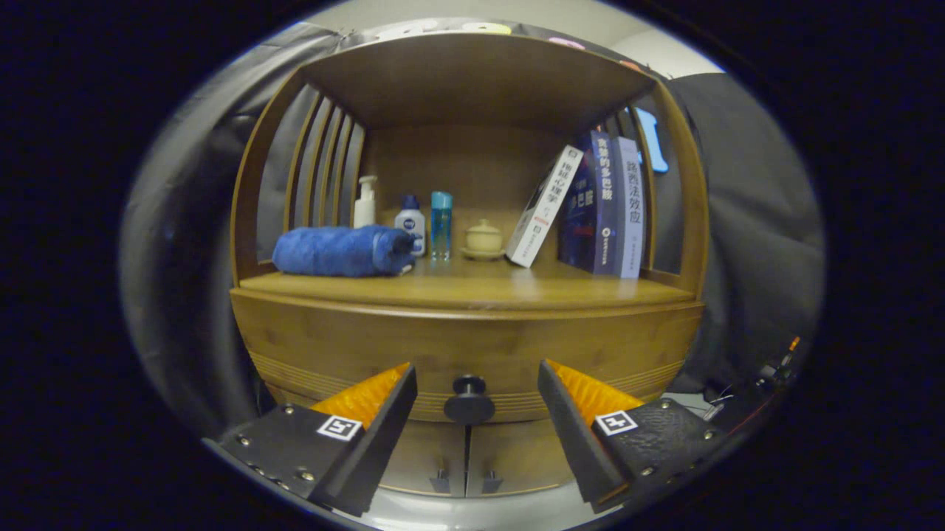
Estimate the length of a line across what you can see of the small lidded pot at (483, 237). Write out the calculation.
Real span ~ 7.0 cm
Opposite edges: (464, 239), (503, 239)
Apparent span = 503 - 464 = 39 px
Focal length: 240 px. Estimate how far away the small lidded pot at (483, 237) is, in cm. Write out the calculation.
Depth = focal length * real span / apparent span = 240 * 7.0 / 39 = 43.1 cm
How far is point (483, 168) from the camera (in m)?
0.499
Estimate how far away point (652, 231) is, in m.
0.284
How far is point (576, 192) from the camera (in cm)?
39.3
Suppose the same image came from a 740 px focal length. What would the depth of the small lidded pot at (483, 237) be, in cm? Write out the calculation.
Depth = focal length * real span / apparent span = 740 * 7.0 / 39 = 132.8 cm
